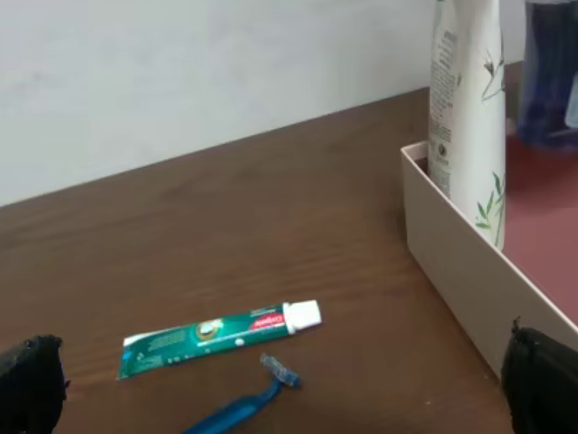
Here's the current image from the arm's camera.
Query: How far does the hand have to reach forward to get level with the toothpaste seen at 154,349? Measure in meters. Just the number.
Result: 0.171
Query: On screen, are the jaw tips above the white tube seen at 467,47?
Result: no
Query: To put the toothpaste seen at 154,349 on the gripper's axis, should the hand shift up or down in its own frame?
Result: down
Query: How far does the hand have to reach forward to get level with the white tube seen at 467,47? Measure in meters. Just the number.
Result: 0.171
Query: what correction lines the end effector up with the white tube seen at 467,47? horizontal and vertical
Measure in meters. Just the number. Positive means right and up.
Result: +0.099, +0.035
